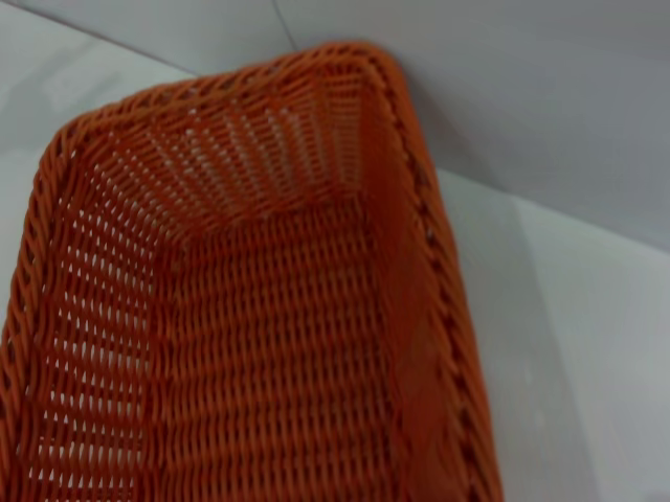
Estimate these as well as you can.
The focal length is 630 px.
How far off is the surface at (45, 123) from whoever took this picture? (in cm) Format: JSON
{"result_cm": 50.0}

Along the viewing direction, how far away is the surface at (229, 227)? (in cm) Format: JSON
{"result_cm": 40.7}

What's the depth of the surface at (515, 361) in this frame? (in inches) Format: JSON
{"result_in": 12.5}

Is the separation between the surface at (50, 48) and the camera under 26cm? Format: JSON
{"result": false}

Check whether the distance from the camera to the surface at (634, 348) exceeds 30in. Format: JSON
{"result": false}

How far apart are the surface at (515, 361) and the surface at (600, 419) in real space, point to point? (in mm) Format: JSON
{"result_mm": 46}

